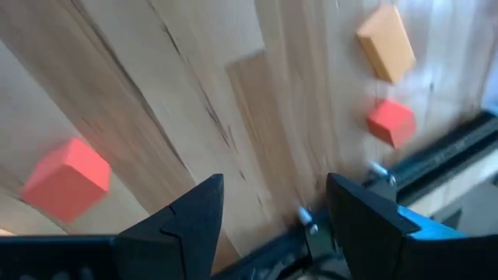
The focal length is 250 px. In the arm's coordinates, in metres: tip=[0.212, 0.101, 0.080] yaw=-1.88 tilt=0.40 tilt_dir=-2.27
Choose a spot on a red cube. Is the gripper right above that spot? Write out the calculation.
Red cube: at (67, 179)
Going straight down, the gripper lands at: (221, 107)
Offset right in the image ≈ -0.098 m
Offset up in the image ≈ -0.018 m
Image right, in the arm's axes = (cos(yaw), sin(yaw)) = (cos(-1.88), sin(-1.88)) = (-0.304, -0.953)
Image up, in the arm's axes = (-sin(yaw), cos(yaw)) = (0.953, -0.304)
Move = offset right × image right + offset up × image up = -0.098 × (-0.304, -0.953) + (-0.018) × (0.953, -0.304) = (0.013, 0.099) m
Target = tip + move = (0.212, 0.101) + (0.013, 0.099) = (0.225, 0.200) m
Distance to move = √(0.013² + 0.099²) = 0.100 m
Lined up (within 0.02 m)? 0.100 ≥ 0.02, so no
